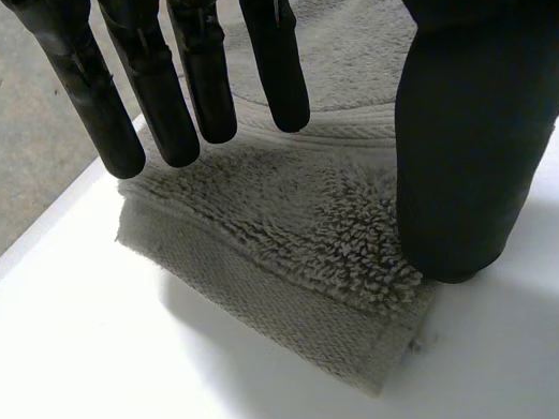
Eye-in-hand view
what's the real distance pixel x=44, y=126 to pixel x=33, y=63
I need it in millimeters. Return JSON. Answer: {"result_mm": 84}
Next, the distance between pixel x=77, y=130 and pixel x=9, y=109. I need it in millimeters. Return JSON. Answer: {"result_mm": 87}
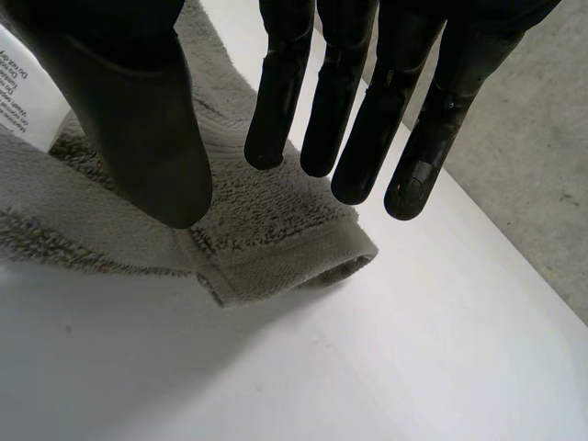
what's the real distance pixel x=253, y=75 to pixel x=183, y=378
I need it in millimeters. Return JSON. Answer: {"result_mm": 305}
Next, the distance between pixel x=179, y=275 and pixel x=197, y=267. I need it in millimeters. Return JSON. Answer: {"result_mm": 8}
